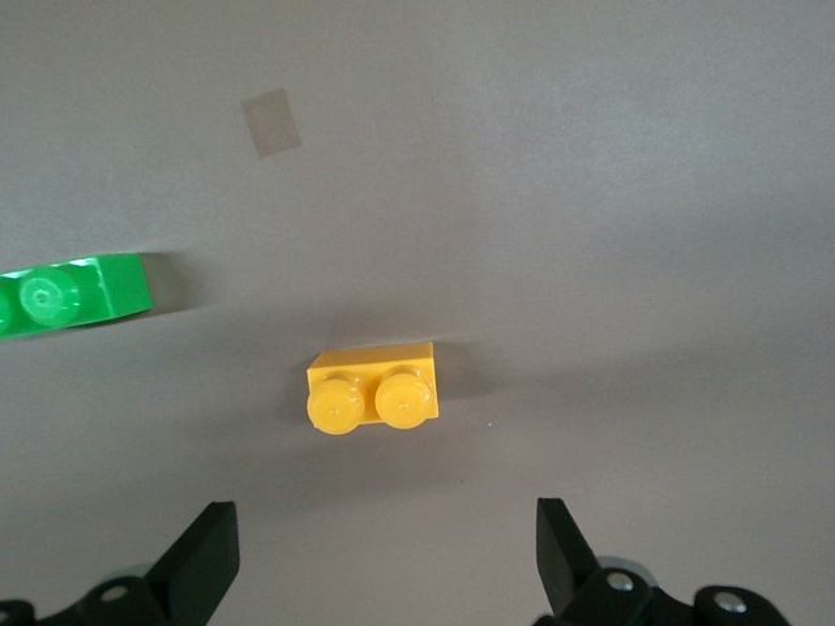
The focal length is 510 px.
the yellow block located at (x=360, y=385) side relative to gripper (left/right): left
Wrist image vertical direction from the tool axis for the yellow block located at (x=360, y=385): up
